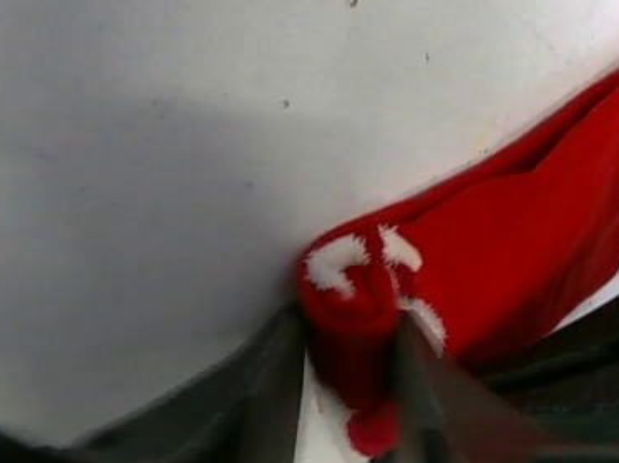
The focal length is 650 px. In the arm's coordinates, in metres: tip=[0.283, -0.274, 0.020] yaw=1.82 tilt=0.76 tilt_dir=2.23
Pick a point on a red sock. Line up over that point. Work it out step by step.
Red sock: at (497, 251)
Spot straight below the gripper: (348, 320)
Gap right in the image ≈ 0.049 m
Gap up in the image ≈ -0.002 m
Image right, in the arm's axes = (cos(yaw), sin(yaw)) = (cos(1.82), sin(1.82)) = (-0.247, 0.969)
Image up, in the arm's axes = (-sin(yaw), cos(yaw)) = (-0.969, -0.247)
Move = gap right × image right + gap up × image up = 0.049 × (-0.247, 0.969) + (-0.002) × (-0.969, -0.247) = (-0.010, 0.048) m
Goal = tip + move = (0.283, -0.274) + (-0.010, 0.048) = (0.273, -0.226) m
Length of the move = √((-0.010)² + 0.048²) = 0.049 m
Lined up before moving (within 0.02 m)? 0.049 ≥ 0.02, so no
